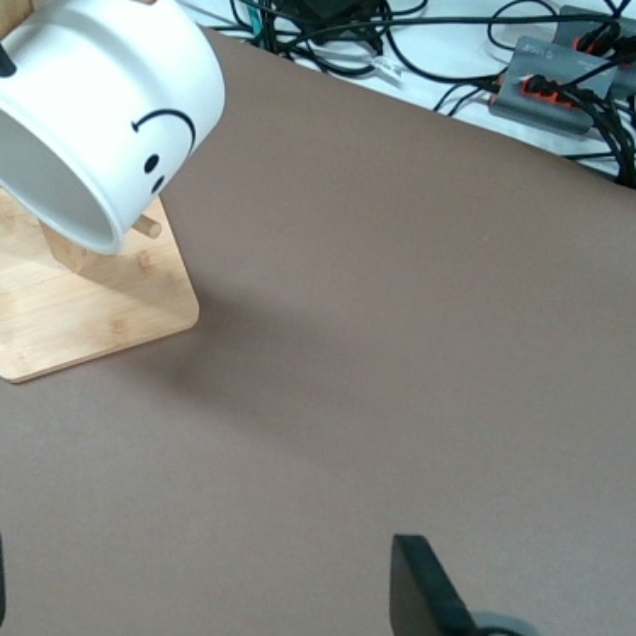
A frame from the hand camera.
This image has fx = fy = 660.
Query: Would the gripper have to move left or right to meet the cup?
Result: left
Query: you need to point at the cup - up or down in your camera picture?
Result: up
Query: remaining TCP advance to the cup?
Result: about 91mm
